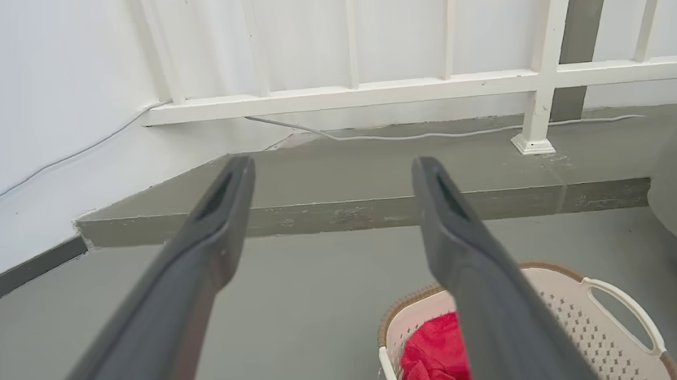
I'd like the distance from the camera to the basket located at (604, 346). 50.2 cm
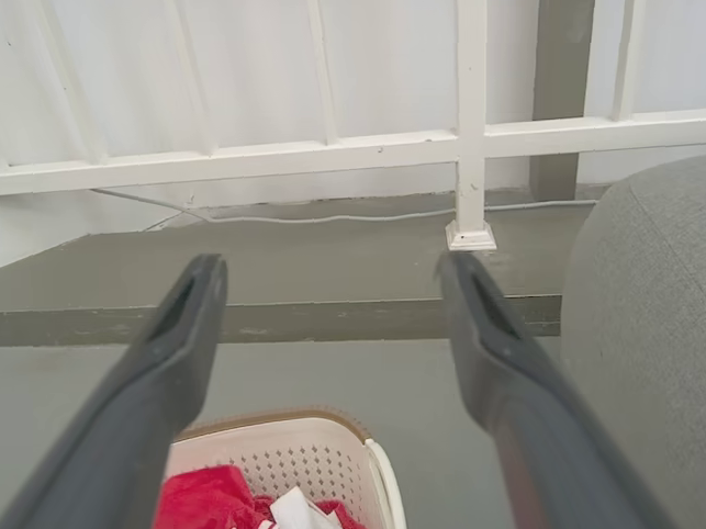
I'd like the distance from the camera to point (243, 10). 93.5 cm
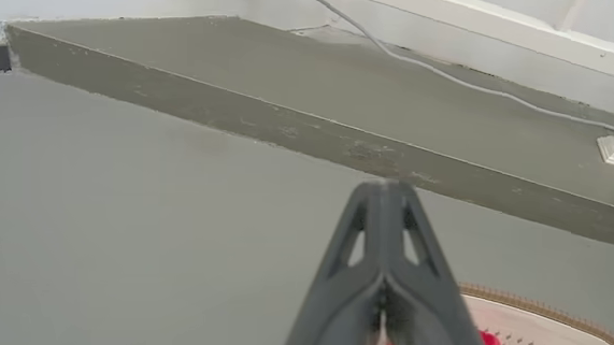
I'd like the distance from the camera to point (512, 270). 73.0 cm
